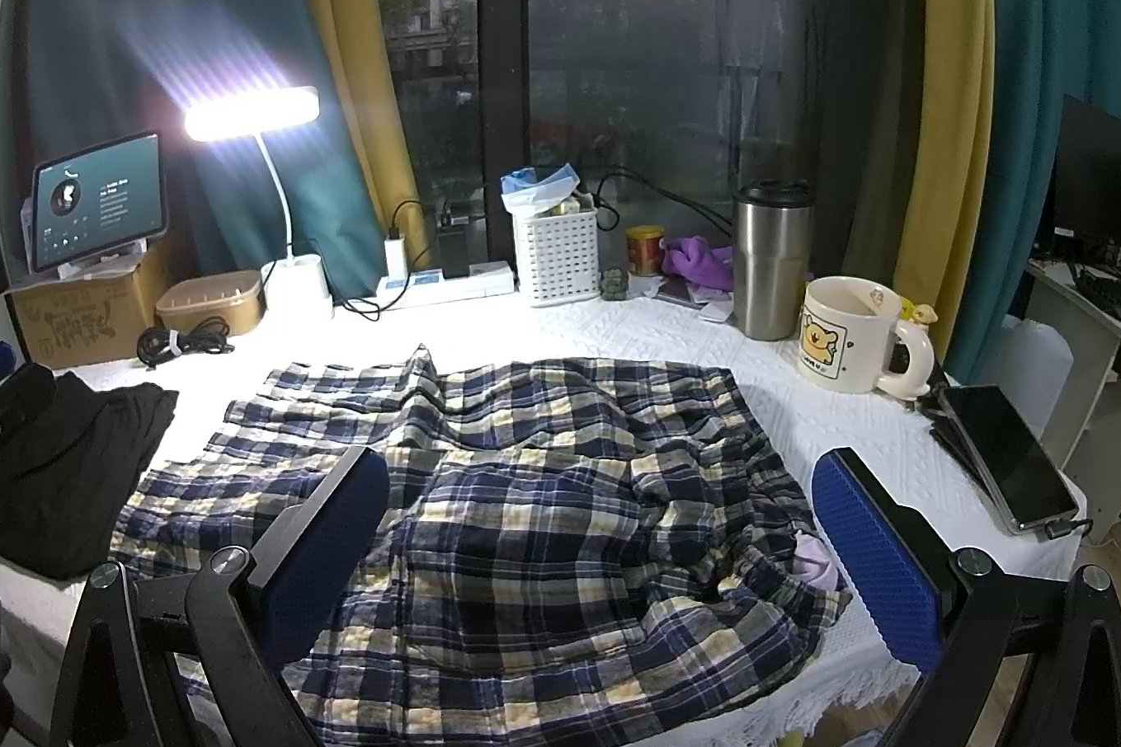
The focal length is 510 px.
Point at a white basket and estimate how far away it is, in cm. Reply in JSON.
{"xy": [553, 246], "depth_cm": 61.7}
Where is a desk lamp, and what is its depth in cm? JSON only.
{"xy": [296, 280], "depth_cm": 60.3}
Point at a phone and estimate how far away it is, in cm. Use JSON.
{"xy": [1001, 451], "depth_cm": 29.8}
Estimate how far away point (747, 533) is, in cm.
26.3
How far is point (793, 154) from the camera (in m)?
0.759
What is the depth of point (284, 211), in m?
0.576
